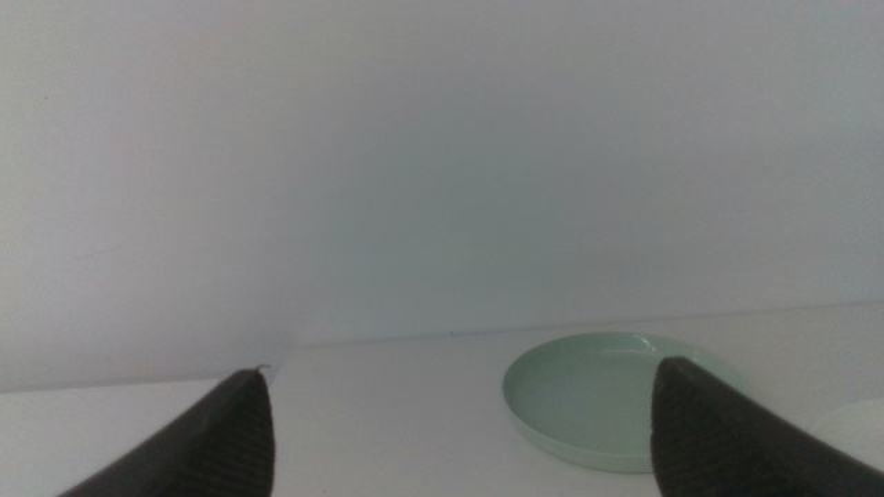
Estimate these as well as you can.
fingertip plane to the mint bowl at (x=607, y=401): 0.329 metres
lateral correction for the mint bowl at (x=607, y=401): Right
